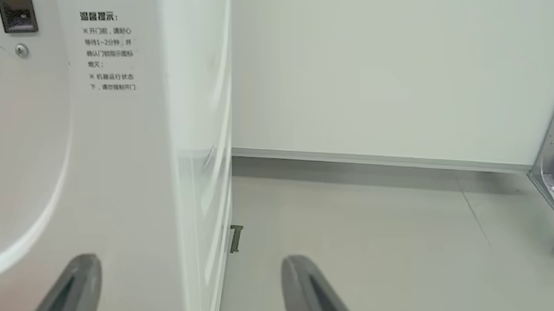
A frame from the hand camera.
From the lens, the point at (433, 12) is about 31.8 inches away.
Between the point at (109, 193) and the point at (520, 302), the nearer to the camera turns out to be the point at (109, 193).
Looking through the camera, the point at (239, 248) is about 31.0 inches away.
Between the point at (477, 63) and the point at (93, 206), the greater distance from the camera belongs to the point at (477, 63).
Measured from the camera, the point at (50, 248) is 12.6 inches away.
